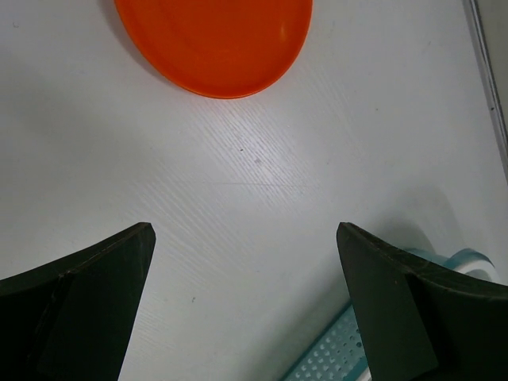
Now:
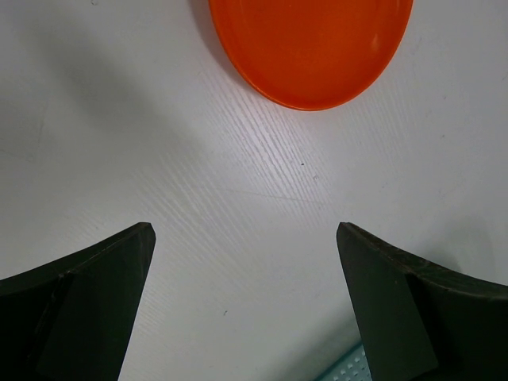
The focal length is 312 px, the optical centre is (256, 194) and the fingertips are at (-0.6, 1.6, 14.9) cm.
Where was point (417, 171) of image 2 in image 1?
[358, 144]
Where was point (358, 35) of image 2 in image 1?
[268, 25]
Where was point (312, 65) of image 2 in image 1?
[231, 57]
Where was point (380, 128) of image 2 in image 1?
[311, 107]
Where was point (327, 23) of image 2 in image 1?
[237, 18]
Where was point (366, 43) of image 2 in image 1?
[277, 31]
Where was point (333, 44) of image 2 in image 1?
[247, 36]
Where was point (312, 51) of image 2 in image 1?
[228, 45]
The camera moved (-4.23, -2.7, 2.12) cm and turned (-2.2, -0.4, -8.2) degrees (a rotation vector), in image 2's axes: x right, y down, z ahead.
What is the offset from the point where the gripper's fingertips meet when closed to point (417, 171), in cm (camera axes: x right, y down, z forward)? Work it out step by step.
Match in image 1: (358, 144)
Lens distortion: small
Corrected for the turn = (358, 144) rotated by (2.2, 0.4, 8.2) degrees = (368, 147)
Disparity in x = 368 - 417 = -49 px
Pixels from centre = 368 - 256 = 112 px
Depth = (focal length · move right - pixels from centre · move ahead) / disparity = (312 · (-4.23) - 112 · 2.12) / (-49) = (-1319.76 - 237.44) / (-49) = -1557.2 / (-49) = 31.8 cm
Right of the camera ≈ 16.6 cm
Down from the camera ≈ -2.5 cm
Offset = (right, down, depth) - fingertips = (16.6, -2.5, 31.8) - (-0.6, 1.6, 14.9) = (17.2, -4.1, 16.9) cm
Between the fingers? no
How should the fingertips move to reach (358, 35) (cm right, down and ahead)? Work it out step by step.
Match in image 1: (268, 25)
Lens distortion: small
Corrected for the turn = (268, 25) rotated by (2.2, 0.4, 8.2) degrees = (296, 13)
Disparity in x = 296 - 358 = -62 px
Pixels from centre = 296 - 256 = 40 px
Depth = (focal length · move right - pixels from centre · move ahead) / disparity = (312 · (-4.23) - 40 · 2.12) / (-62) = (-1319.76 - 84.8) / (-62) = -1404.56 / (-62) = 22.7 cm
Right of the camera ≈ 7.5 cm
Down from the camera ≈ -11.8 cm
Offset = (right, down, depth) - fingertips = (7.5, -11.8, 22.7) - (-0.6, 1.6, 14.9) = (8.1, -13.4, 7.8) cm
Between the fingers? no
